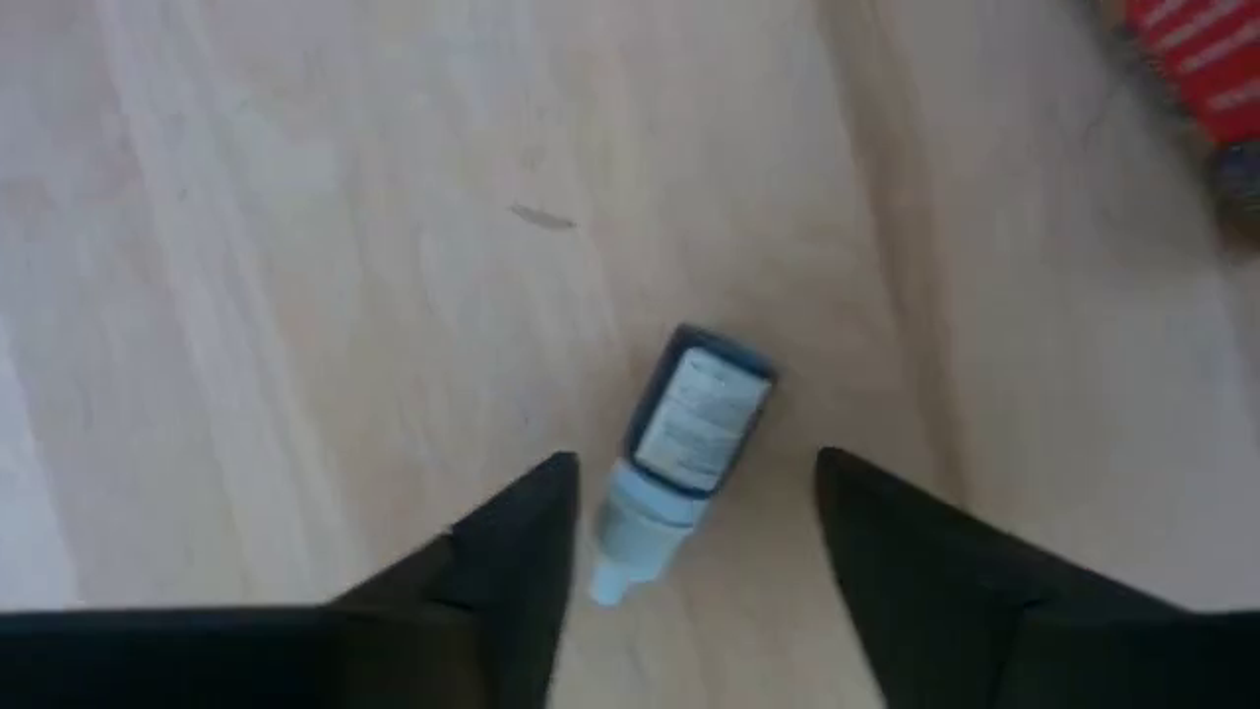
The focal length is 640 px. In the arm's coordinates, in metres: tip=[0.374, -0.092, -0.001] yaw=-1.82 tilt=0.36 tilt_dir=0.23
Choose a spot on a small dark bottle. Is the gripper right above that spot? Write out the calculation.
Small dark bottle: pixel (688, 426)
Going straight down, the gripper lands at: (694, 472)
Offset right in the image ≈ 0.001 m
Offset up in the image ≈ 0.009 m
Image right, in the arm's axes = (cos(yaw), sin(yaw)) = (cos(-1.82), sin(-1.82)) = (-0.247, -0.969)
Image up, in the arm's axes = (-sin(yaw), cos(yaw)) = (0.969, -0.247)
Move = offset right × image right + offset up × image up = 0.001 × (-0.247, -0.969) + 0.009 × (0.969, -0.247) = (0.008, -0.003) m
Goal = tip + move = (0.374, -0.092) + (0.008, -0.003) = (0.382, -0.095) m
Length of the move = √(0.008² + (-0.003)²) = 0.009 m
Lined up (within 0.02 m)? 0.009 < 0.02, so yes
